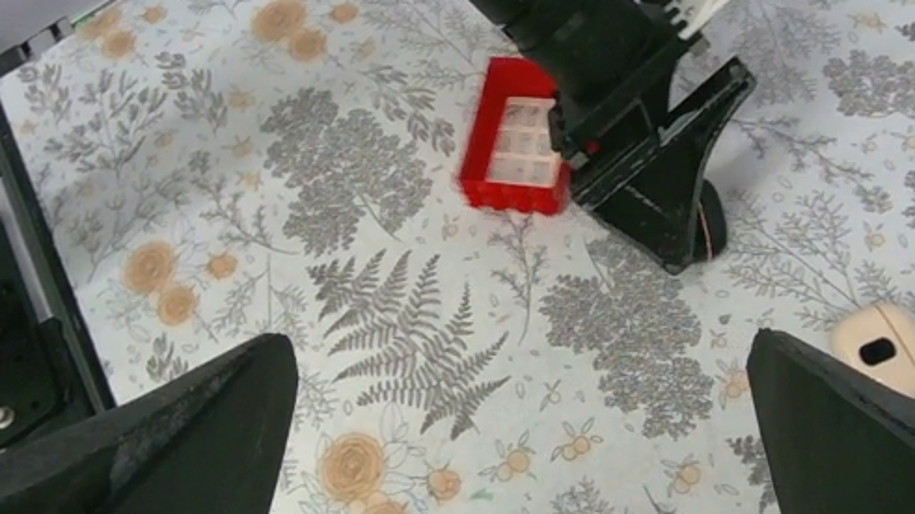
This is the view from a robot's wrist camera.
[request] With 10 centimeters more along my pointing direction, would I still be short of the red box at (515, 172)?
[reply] yes
